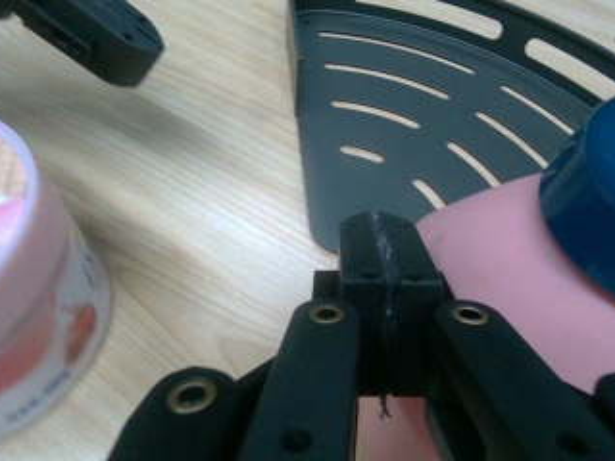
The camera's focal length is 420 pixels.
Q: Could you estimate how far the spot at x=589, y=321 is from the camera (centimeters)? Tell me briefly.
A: Relative to the camera, the spot at x=589, y=321 sits at a depth of 8.1 centimeters.
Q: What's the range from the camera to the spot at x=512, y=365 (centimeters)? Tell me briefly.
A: The camera is separated from the spot at x=512, y=365 by 5.8 centimeters.
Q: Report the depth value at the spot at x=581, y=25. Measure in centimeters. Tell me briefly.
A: From the lens, the spot at x=581, y=25 is about 34.6 centimeters away.
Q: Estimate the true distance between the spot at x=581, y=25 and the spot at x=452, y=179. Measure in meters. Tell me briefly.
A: The spot at x=452, y=179 lies at a distance from the spot at x=581, y=25 of about 0.247 meters.
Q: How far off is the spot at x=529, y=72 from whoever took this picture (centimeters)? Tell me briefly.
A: From the viewpoint of this photo, the spot at x=529, y=72 is 28.9 centimeters away.
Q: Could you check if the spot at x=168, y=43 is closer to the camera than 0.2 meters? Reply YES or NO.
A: NO.
